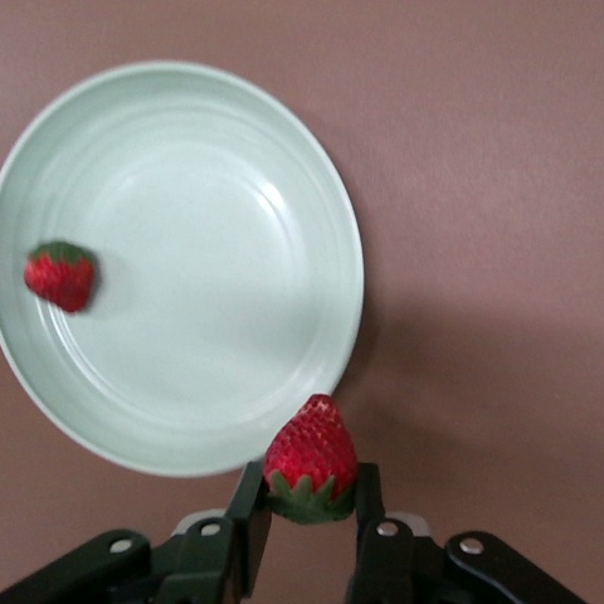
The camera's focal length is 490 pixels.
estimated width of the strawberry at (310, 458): 28 mm.
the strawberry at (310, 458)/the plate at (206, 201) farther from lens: The plate.
